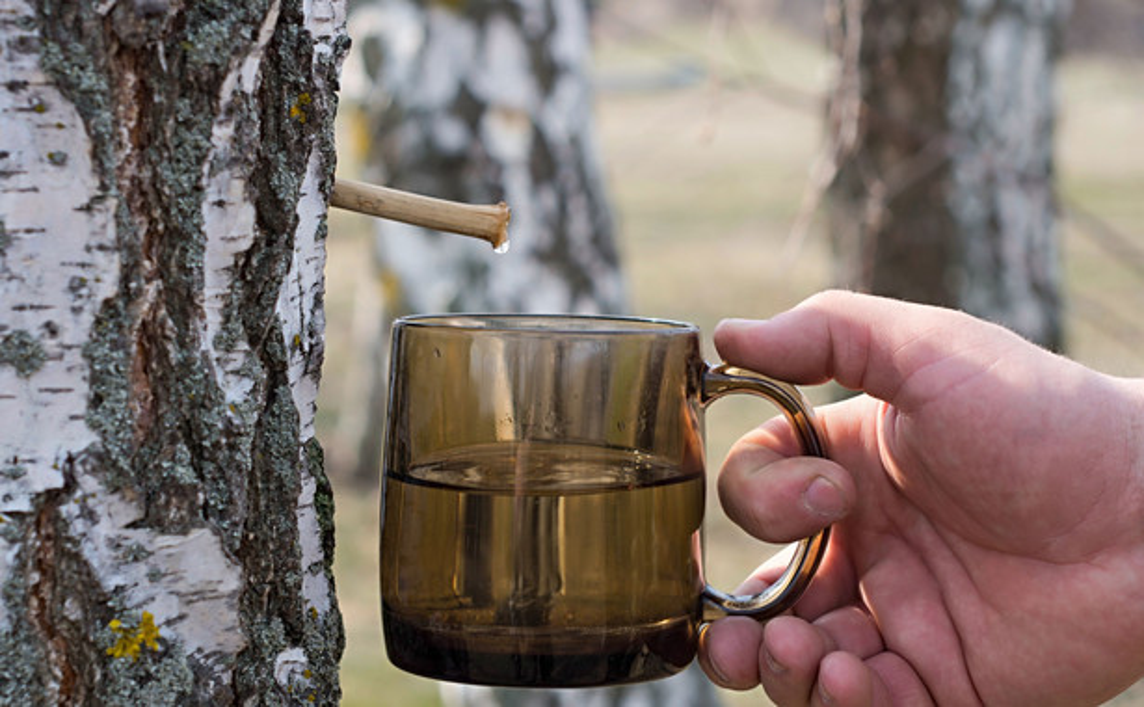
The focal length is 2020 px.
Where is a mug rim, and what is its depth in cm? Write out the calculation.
Position in the image: (547, 324)
Edges: (395, 320), (696, 328)
Size in the image = √((696 - 395)² + (328 - 320)²) = 301 px
Actual size ≈ 7.7 cm
Distance from the camera = focal length × actual size / size in the image = 2020 × 7.7 / 301 = 51.7 cm
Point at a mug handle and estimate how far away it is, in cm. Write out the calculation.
Position in the image: (806, 546)
Edges: (765, 376), (772, 614)
Size in the image = √((772 - 765)² + (614 - 376)²) = 238 px
Actual size ≈ 6.3 cm
Distance from the camera = focal length × actual size / size in the image = 2020 × 6.3 / 238 = 53.5 cm
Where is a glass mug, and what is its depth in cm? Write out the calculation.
Position in the image: (557, 497)
Edges: (430, 676), (679, 326)
Size in the image = √((679 - 430)² + (676 - 326)²) = 430 px
Actual size ≈ 10.1 cm
Distance from the camera = focal length × actual size / size in the image = 2020 × 10.1 / 430 = 47.4 cm
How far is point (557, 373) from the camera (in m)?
0.471
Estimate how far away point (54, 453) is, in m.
0.416
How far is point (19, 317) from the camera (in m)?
0.412
